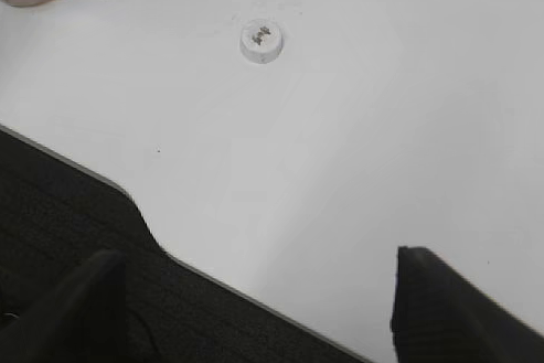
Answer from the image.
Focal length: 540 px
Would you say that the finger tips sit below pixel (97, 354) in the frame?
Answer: no
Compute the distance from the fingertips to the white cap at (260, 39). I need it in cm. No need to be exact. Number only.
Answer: 29
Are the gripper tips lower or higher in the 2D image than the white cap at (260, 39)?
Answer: lower
